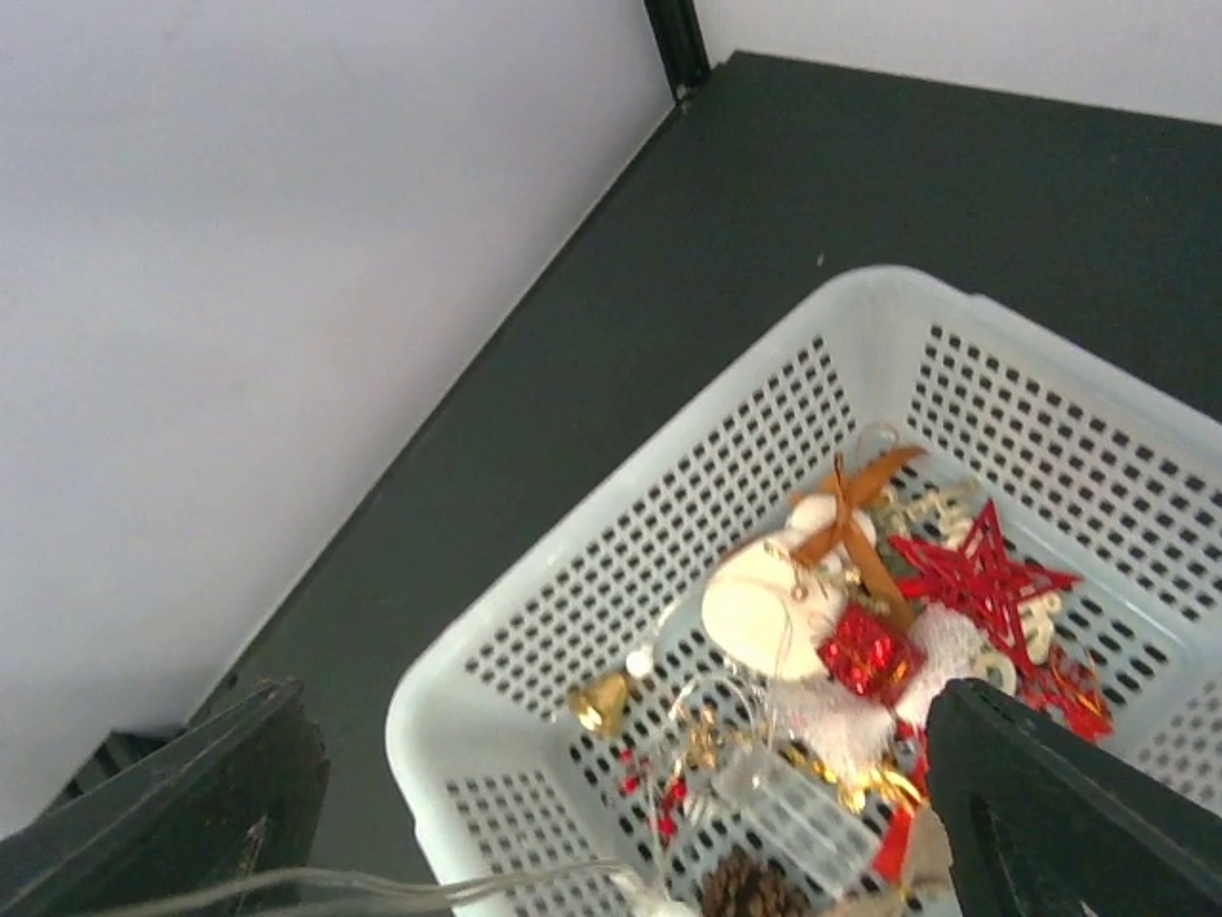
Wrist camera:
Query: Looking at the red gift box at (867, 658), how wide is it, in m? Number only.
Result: 0.039
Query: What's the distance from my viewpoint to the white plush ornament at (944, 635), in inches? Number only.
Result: 14.1
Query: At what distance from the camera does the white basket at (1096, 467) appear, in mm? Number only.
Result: 331
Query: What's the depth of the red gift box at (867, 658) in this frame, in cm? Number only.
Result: 34.5
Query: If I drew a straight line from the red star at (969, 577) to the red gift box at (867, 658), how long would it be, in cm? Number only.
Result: 7.9
